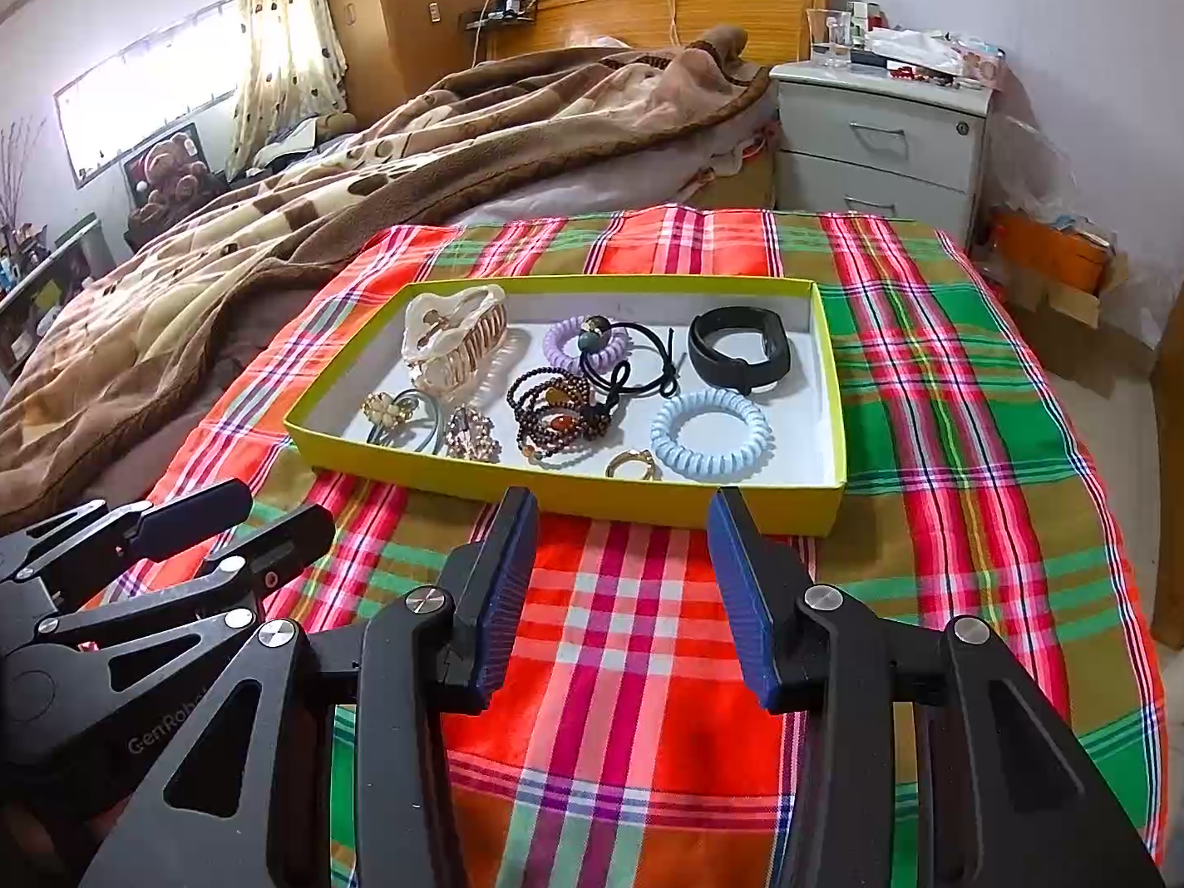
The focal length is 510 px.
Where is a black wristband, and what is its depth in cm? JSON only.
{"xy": [717, 368], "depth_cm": 25.9}
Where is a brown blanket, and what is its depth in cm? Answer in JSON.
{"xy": [250, 249], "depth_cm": 69.8}
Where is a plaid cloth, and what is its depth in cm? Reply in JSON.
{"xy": [624, 762], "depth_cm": 13.4}
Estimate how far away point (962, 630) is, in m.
0.062
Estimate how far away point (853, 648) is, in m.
0.063
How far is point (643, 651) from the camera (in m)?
0.168
